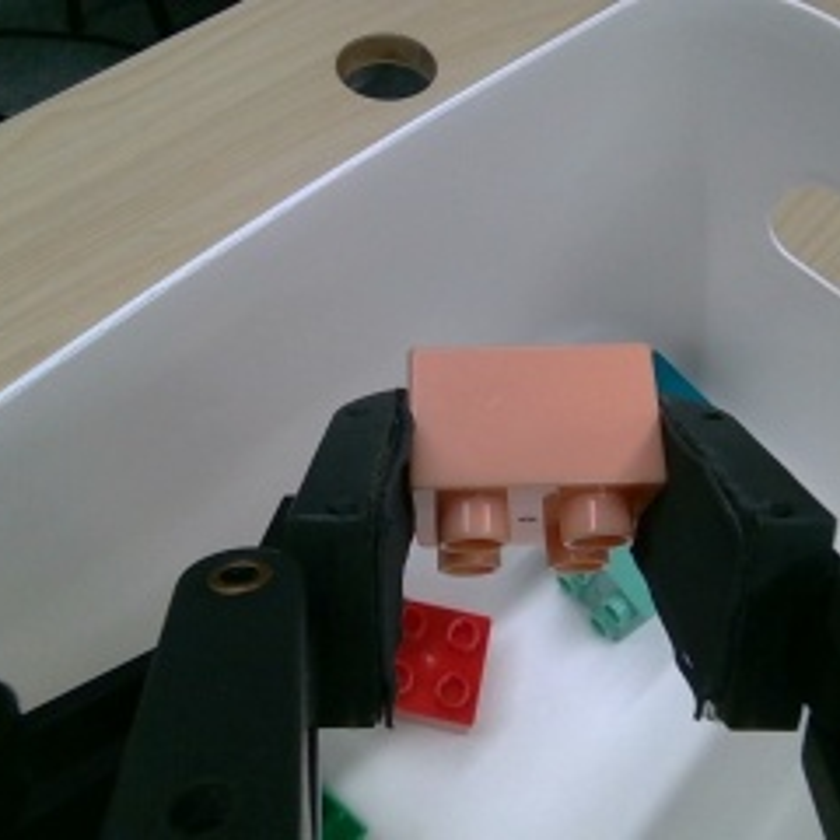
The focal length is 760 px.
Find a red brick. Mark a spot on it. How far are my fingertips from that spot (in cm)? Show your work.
Where the fingertips would meet: pixel (529, 470), depth ≈ 11.4 cm
Red brick: pixel (446, 663), depth ≈ 22.0 cm
Forward = object depth - fingertip depth = 22.0 - 11.4 = 10.6 cm
Right of the fingertips ≈ -1.5 cm
Down from the fingertips ≈ 6.3 cm
Distance = sqrt(forward^2 + right^2 + down^2) = sqrt(10.6^2 + (-1.5)^2 + 6.3^2) = 12.4 cm
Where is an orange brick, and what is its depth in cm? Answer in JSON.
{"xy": [530, 435], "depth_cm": 8.5}
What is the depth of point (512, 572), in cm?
25.4
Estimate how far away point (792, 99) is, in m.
0.19
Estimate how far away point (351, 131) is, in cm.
35.4
